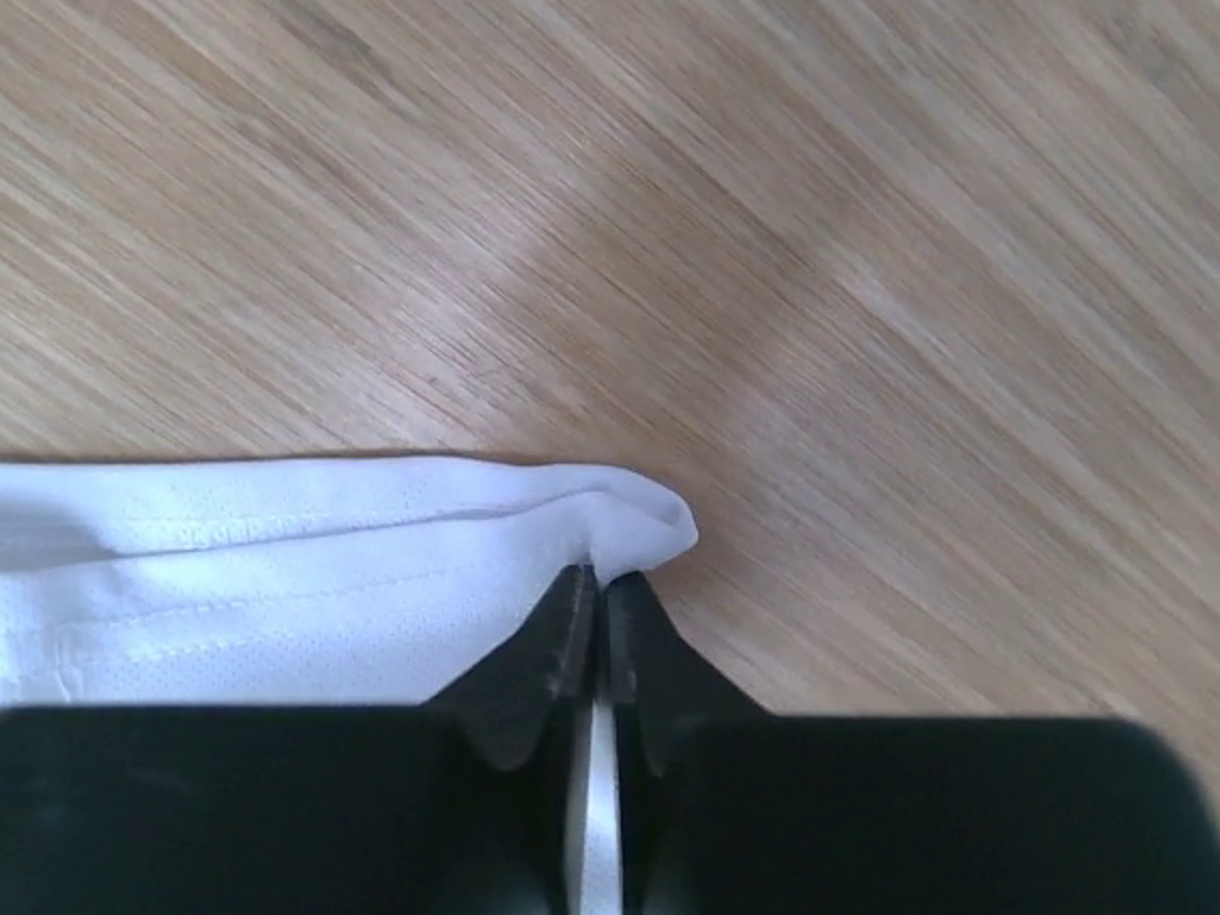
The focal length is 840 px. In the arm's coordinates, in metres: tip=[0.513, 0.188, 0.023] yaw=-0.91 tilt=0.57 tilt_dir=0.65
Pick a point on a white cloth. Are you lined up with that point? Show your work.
White cloth: at (321, 578)
Spot straight below the gripper: (597, 583)
Gap right in the picture ≈ -0.049 m
Gap up in the picture ≈ 0.000 m
Picture right, in the arm's axes = (cos(yaw), sin(yaw)) = (cos(-0.91), sin(-0.91)) = (0.614, -0.790)
Picture up, in the arm's axes = (-sin(yaw), cos(yaw)) = (0.790, 0.614)
Move = gap right × picture right + gap up × picture up = -0.049 × (0.614, -0.790) + 0.000 × (0.790, 0.614) = (-0.030, 0.039) m
New position = tip + move = (0.513, 0.188) + (-0.030, 0.039) = (0.483, 0.227) m
Length of the move = √((-0.030)² + 0.039²) = 0.049 m
Lined up (within 0.02 m)? 0.049 ≥ 0.02, so no
